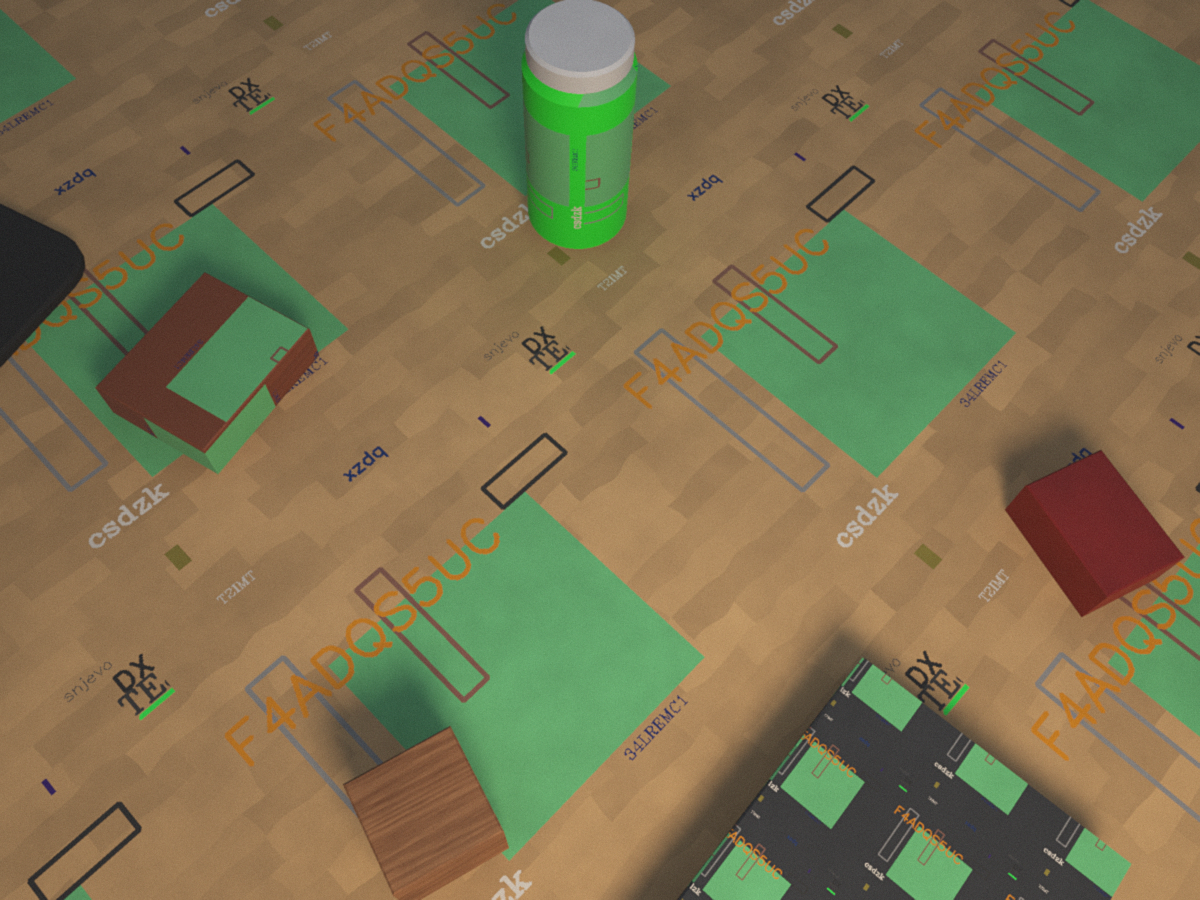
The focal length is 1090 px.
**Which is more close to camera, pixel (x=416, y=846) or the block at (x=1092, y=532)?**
pixel (x=416, y=846)

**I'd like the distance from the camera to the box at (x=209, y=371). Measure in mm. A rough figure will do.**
608

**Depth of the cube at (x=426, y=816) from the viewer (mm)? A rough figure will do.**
479

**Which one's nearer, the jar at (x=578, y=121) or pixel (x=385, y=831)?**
pixel (x=385, y=831)

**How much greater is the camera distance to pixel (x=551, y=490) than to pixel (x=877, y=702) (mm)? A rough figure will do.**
82

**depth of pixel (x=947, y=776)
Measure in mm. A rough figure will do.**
515

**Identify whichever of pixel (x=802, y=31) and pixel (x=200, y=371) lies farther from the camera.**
pixel (x=802, y=31)

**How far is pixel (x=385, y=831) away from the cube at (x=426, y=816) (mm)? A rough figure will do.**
18

